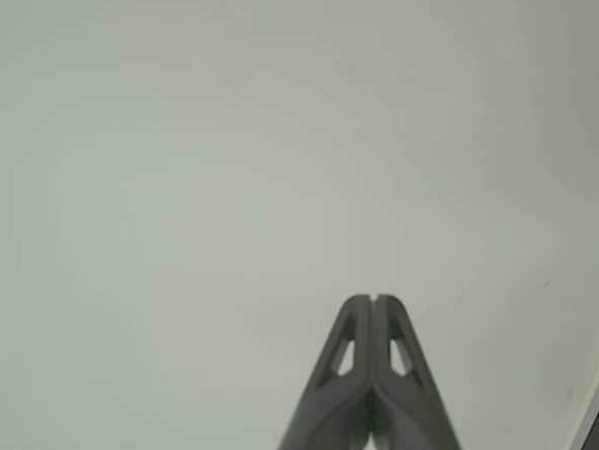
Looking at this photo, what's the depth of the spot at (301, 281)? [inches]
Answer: About 25.9 in.
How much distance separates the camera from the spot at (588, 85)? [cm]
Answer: The camera is 54.6 cm from the spot at (588, 85).
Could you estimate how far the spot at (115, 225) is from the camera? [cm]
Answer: 64.4 cm from the camera.
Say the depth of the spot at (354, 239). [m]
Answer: That's 0.632 m.
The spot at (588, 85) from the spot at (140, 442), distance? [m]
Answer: Roughly 0.778 m.
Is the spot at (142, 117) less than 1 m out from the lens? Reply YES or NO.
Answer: YES.
